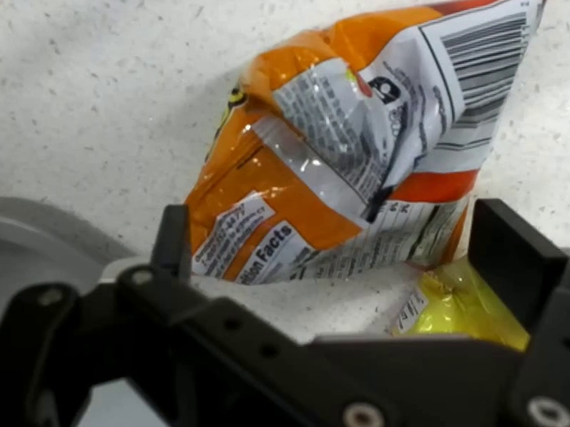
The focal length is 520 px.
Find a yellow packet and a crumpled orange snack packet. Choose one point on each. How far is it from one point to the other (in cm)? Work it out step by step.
Yellow packet: pixel (460, 306), depth ≈ 18.6 cm
Crumpled orange snack packet: pixel (342, 148), depth ≈ 15.0 cm
Gap across the image ≈ 7.4 cm
Depth gap = 18.6 - 15.0 = 3.6 cm
Distance = sqrt(gap across the image^2 + depth gap^2) = sqrt(7.4^2 + 3.6^2) = 8.2 cm
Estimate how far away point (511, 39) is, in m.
0.145
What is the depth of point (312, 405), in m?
0.071
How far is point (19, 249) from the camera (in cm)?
23.2
